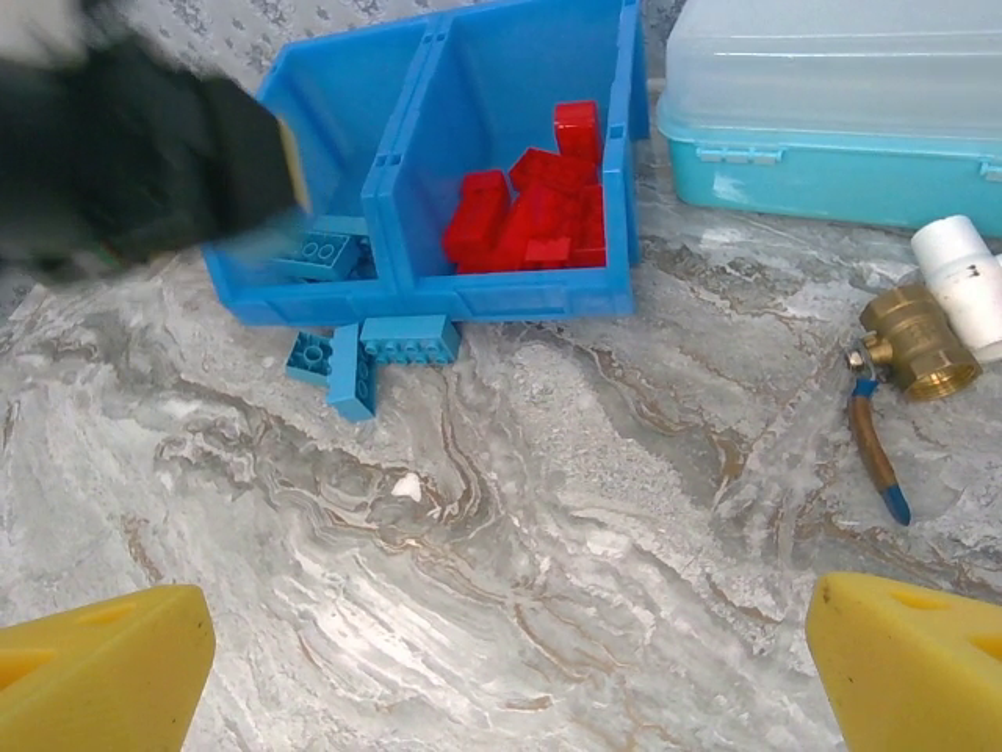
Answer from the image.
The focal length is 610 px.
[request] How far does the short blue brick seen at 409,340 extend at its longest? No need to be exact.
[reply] 7 cm
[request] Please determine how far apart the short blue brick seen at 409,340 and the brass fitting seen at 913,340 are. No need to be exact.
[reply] 30 cm
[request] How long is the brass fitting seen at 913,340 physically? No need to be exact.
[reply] 6 cm
